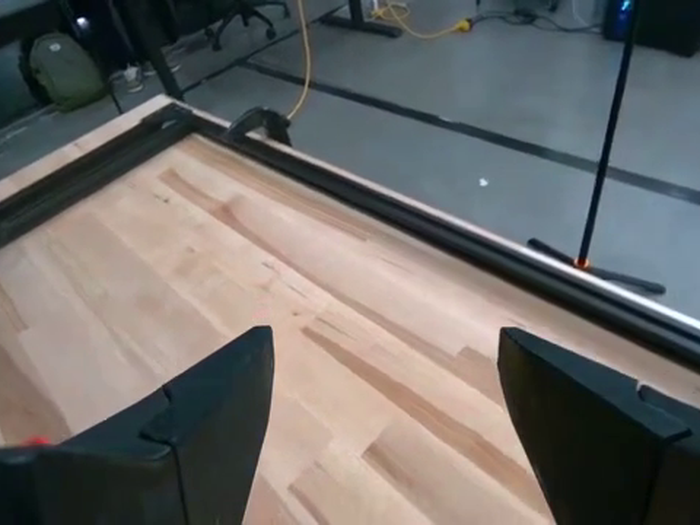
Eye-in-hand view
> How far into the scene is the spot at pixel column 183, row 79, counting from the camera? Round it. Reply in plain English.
Its depth is about 327 cm.
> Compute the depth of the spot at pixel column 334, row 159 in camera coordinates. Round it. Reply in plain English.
Roughly 227 cm from the viewpoint.
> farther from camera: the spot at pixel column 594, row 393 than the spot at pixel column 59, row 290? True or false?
False.
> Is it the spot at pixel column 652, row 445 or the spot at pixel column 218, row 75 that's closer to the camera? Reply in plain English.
The spot at pixel column 652, row 445, by the look of it.
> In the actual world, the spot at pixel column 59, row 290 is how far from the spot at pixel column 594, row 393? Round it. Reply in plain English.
It's about 54 cm.
